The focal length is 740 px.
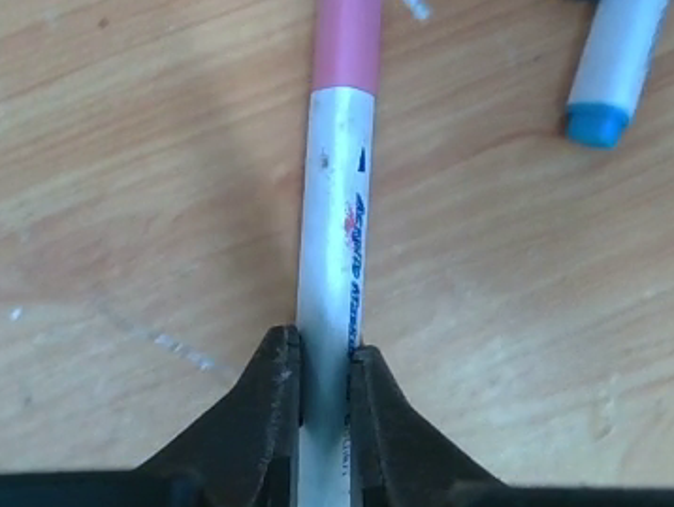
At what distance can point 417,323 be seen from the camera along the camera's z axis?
0.155 meters

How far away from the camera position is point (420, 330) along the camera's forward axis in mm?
155

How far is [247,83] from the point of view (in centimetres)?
15.0

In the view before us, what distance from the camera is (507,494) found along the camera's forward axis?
3.5 cm

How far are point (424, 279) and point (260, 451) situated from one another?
0.242 ft

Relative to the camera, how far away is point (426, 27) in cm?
15.2

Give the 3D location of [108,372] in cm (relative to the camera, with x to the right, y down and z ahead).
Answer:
(-4.7, 2.5, 15.1)

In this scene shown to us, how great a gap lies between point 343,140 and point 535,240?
48mm

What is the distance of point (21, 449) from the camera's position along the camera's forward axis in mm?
151

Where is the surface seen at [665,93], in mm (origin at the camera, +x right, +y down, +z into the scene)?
(70, -34, 156)

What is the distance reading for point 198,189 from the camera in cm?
15.1

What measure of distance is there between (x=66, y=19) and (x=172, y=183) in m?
0.039

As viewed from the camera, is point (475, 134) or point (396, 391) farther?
point (475, 134)

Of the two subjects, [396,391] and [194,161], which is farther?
[194,161]

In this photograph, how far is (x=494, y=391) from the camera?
0.515 ft

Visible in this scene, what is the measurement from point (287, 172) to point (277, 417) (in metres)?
0.064

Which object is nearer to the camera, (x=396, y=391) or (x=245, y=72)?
(x=396, y=391)
